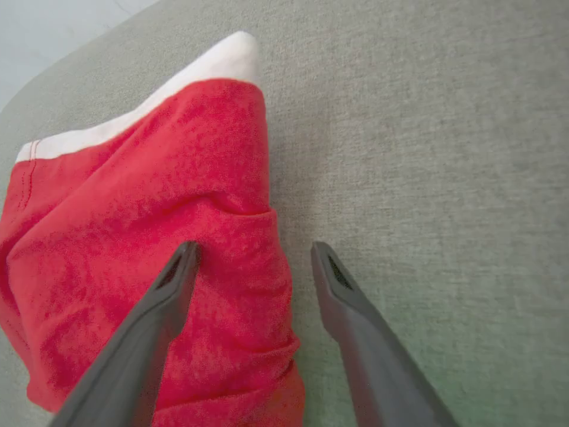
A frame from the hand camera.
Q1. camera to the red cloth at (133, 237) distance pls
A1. Approximately 114 mm

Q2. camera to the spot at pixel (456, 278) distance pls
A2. Approximately 103 mm

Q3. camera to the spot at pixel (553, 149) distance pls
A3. Approximately 104 mm

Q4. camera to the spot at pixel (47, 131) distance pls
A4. Approximately 257 mm

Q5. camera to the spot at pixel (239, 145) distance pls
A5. Approximately 102 mm

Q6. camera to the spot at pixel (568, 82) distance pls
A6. Approximately 110 mm

